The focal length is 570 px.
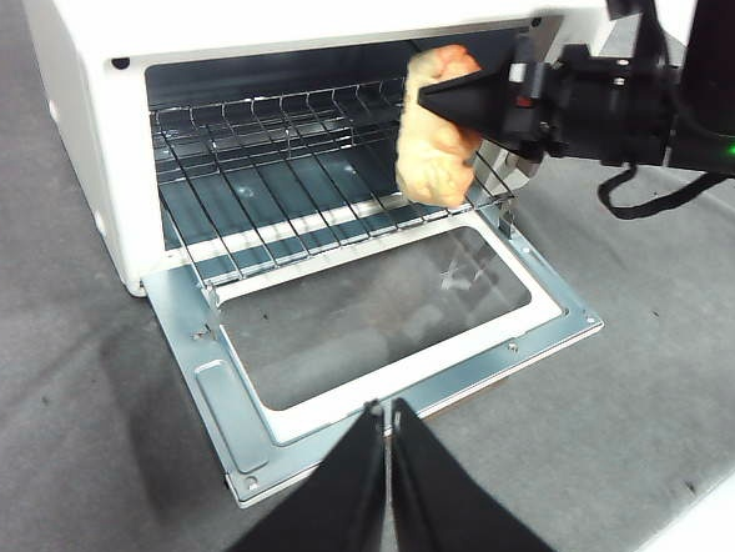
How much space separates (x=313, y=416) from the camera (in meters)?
0.330

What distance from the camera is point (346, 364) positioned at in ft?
1.332

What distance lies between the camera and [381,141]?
1.724 ft

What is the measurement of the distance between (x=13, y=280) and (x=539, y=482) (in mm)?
382

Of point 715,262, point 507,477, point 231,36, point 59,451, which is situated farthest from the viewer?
point 715,262

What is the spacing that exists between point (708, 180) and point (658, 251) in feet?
0.829

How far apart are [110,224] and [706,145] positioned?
1.101 ft

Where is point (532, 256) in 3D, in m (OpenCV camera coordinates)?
(0.139, -0.016, 0.474)

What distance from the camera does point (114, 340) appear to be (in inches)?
15.03

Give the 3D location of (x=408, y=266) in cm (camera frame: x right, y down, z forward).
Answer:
(3.5, -0.8, 47.9)

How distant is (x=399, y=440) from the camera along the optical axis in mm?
98

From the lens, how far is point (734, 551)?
1.227 ft

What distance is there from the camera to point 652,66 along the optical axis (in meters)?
0.299

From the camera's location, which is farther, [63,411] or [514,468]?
[514,468]

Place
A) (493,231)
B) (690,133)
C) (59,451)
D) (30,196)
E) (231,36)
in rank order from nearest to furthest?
(231,36) < (690,133) < (59,451) < (30,196) < (493,231)

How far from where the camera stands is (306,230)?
1.396ft

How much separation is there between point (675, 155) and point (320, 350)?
0.844 ft

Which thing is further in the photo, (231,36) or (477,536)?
(231,36)

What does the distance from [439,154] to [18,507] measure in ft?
1.051

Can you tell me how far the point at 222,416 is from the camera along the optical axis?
31.7cm

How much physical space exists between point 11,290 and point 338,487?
387mm

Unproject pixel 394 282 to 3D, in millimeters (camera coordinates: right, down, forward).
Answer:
(23, 6, 465)

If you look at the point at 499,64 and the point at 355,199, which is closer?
the point at 499,64
